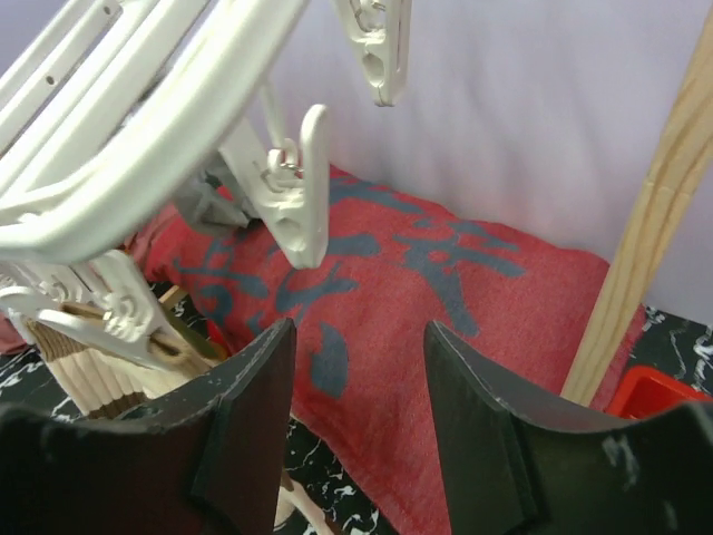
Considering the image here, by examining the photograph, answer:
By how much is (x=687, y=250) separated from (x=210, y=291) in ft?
1.950

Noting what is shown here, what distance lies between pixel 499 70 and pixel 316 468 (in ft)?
1.656

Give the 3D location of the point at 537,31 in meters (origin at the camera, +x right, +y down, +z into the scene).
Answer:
(0.181, -0.246, 0.442)

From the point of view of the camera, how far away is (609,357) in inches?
6.85

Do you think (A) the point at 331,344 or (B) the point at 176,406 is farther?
(A) the point at 331,344

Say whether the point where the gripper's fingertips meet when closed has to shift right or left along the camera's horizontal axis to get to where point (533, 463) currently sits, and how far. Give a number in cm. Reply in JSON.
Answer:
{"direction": "right", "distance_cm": 2.4}

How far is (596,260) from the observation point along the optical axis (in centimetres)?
51.8

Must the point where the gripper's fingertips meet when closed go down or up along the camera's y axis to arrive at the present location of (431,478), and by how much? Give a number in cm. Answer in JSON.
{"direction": "down", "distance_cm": 16.3}

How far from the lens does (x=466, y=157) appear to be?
1.952 feet

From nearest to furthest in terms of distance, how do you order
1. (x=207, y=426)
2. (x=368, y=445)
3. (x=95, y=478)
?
(x=95, y=478) < (x=207, y=426) < (x=368, y=445)

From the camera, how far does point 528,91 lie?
0.488m

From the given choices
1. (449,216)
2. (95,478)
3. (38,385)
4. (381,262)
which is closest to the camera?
(95,478)

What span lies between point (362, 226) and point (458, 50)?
0.231m

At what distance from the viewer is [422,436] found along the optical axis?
391mm

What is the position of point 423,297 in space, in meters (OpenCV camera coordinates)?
(0.065, 0.026, 0.455)

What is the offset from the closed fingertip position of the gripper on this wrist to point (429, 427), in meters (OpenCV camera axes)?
(0.063, 0.119, 0.240)

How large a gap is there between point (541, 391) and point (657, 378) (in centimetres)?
45.9

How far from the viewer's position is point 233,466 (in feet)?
0.261

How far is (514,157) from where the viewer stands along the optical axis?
55.3 cm

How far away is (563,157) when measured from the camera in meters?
0.517

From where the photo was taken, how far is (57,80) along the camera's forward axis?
27.1cm

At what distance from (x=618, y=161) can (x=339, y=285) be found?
1.124 ft

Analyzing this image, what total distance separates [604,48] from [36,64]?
47.4cm

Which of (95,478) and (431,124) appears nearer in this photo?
(95,478)

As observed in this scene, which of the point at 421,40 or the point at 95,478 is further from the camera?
the point at 421,40

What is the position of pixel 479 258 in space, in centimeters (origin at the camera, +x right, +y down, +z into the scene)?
(13.4, -1.6, 49.1)

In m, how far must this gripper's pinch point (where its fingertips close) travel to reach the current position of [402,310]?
0.302
